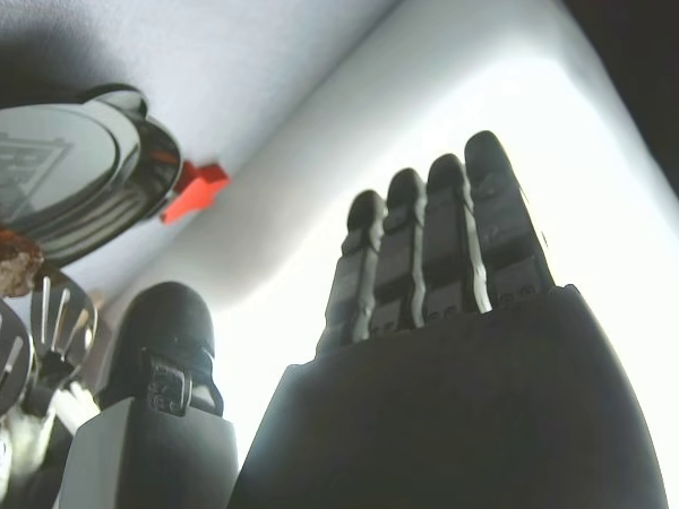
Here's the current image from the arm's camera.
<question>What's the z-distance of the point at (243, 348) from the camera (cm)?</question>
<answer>42.3 centimeters.</answer>
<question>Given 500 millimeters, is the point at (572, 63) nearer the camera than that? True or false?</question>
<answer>true</answer>
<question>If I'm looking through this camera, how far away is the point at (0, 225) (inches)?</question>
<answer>About 7.8 inches from the camera.</answer>
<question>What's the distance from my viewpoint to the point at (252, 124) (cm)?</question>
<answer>I'd say 27.2 centimeters.</answer>
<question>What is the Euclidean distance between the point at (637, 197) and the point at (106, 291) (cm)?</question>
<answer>48.2 centimeters or so.</answer>
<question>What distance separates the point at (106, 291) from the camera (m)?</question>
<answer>Maybe 0.401 meters.</answer>
